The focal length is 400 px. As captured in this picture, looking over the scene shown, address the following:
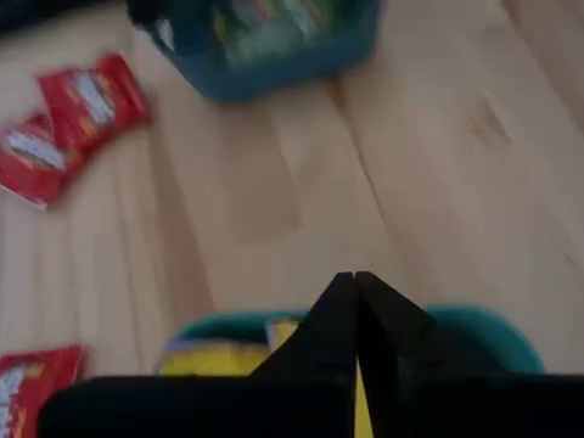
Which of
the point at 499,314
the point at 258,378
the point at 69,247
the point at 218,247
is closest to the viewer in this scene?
the point at 258,378

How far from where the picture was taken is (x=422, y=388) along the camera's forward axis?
0.053 m

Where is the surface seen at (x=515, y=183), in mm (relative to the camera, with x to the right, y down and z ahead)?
(133, -21, 226)

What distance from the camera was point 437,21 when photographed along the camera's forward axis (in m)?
0.284

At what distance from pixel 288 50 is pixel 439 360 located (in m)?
0.234

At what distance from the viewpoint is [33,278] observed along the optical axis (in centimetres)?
26.8

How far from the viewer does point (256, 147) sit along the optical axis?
10.72 inches

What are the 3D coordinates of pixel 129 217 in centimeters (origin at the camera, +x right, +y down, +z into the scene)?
(-10.9, -0.1, 27.1)

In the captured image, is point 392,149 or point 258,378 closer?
point 258,378

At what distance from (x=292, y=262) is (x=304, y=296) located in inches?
0.87

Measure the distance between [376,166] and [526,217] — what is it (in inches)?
3.62

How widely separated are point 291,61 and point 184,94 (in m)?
0.094

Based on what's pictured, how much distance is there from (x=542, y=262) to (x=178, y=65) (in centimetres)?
24.7

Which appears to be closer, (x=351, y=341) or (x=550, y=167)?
(x=351, y=341)

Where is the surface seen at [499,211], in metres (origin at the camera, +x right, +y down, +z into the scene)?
(0.121, -0.005, 0.222)

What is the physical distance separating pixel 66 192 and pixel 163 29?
0.135 meters

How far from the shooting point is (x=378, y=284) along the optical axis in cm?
9.5

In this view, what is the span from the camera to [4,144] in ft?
0.988

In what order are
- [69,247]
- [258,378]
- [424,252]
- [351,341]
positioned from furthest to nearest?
1. [69,247]
2. [424,252]
3. [351,341]
4. [258,378]

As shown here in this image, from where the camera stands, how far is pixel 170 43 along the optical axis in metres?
0.250

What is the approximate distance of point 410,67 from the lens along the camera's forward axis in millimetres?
273

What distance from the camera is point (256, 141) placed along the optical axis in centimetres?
27.5

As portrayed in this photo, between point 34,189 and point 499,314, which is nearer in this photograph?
point 499,314
